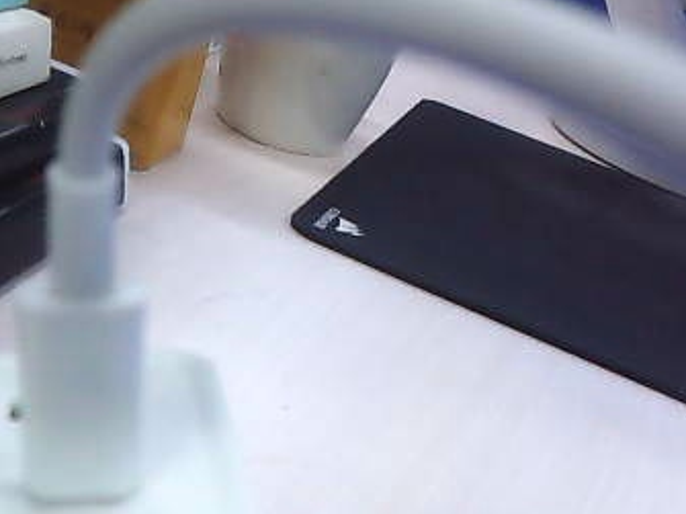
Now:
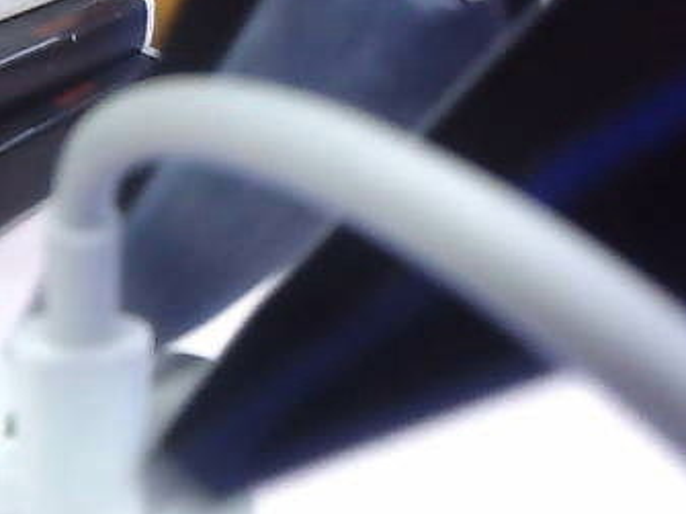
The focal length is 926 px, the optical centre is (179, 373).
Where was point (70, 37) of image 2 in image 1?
[38, 124]
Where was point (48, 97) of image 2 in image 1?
[17, 178]
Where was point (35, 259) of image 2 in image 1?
[10, 331]
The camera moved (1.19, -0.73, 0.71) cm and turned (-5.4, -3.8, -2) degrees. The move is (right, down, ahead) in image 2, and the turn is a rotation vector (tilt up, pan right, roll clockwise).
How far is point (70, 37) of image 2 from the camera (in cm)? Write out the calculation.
Same point in image 1: (38, 124)
Lens distortion: small
With the camera's turn undone = (38, 124) rotated by (5.4, 3.8, 2) degrees = (107, 26)
Shift in x = 107 − 70 = 37 px
Pixels from centre = 107 − 179 = -72 px
Depth = (focal length × move right − pixels from centre × move ahead) / shift = (926 × 1.19 − (-72) × 0.71) / 37 = (1101.94 − (-51.12)) / 37 = 1153.06 / 37 = 31.2 cm
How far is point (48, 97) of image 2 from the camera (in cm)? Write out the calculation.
Same point in image 1: (17, 178)
Lens distortion: small
With the camera's turn undone = (17, 178) rotated by (5.4, 3.8, 2) degrees = (85, 82)
Shift in x = 85 − 48 = 37 px
Pixels from centre = 85 − 179 = -94 px
Depth = (focal length × move right − pixels from centre × move ahead) / shift = (926 × 1.19 − (-94) × 0.71) / 37 = (1101.94 − (-66.74)) / 37 = 1168.68 / 37 = 31.6 cm
